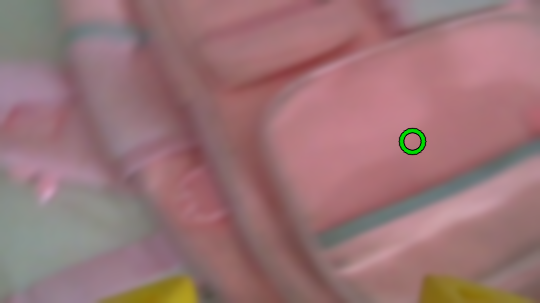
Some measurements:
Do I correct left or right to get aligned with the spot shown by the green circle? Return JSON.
{"answer": "right"}
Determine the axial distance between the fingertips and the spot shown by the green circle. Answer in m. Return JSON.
{"answer_m": 0.149}
